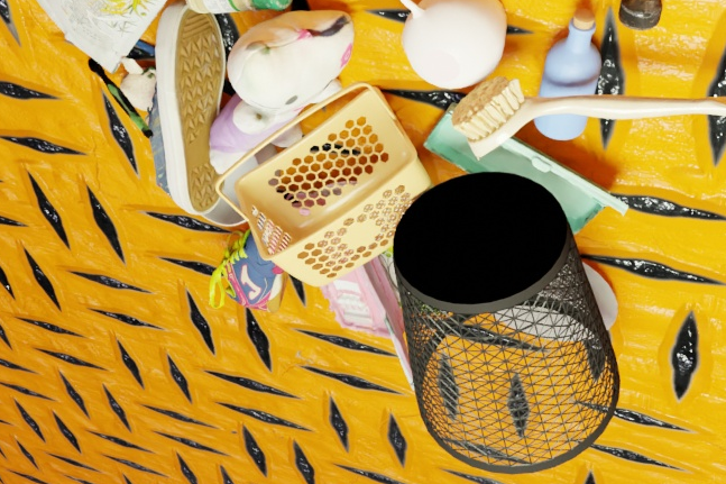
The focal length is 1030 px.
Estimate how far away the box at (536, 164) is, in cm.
101.2
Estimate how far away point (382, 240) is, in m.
1.188
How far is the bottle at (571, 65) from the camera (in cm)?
90.6
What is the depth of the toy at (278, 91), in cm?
103.0
